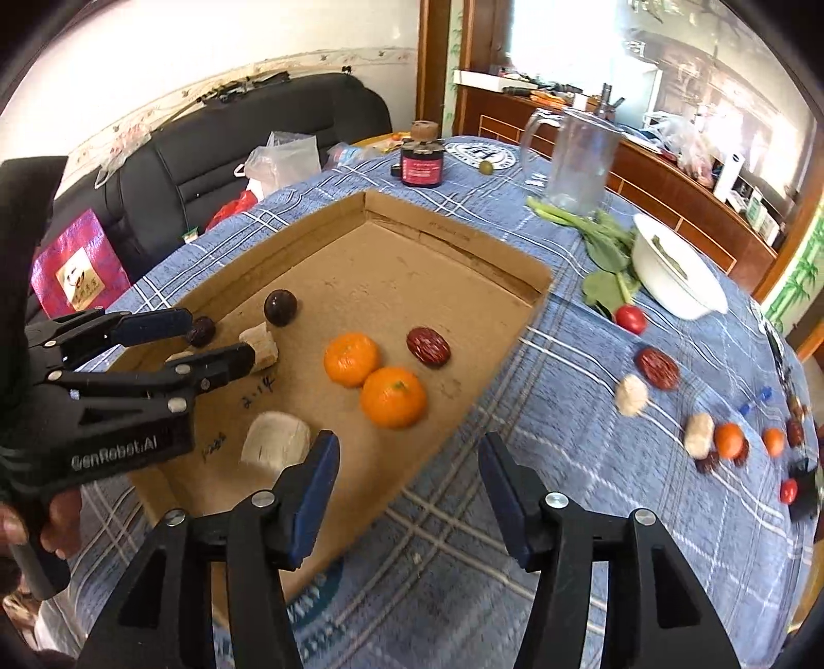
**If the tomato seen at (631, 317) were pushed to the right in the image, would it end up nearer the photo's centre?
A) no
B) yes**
A

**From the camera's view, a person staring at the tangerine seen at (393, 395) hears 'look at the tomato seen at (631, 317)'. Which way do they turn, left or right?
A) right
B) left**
A

